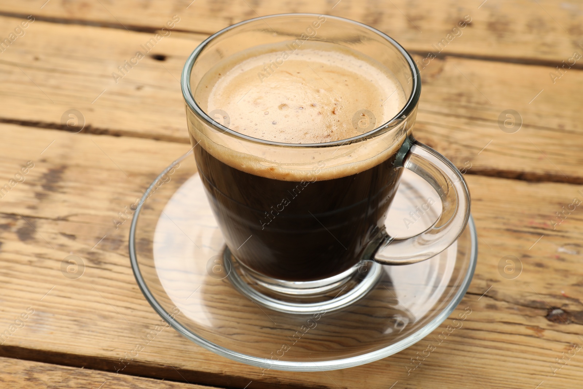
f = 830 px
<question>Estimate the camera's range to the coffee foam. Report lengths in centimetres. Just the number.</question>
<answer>29.2</answer>
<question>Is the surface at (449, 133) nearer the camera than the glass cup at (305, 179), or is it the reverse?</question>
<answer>glass cup at (305, 179)</answer>
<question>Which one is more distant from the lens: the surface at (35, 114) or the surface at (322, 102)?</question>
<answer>surface at (35, 114)</answer>
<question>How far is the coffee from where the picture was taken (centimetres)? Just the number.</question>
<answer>27.8</answer>
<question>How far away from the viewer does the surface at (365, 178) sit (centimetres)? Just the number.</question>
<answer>28.3</answer>
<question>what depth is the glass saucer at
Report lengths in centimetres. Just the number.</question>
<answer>30.1</answer>
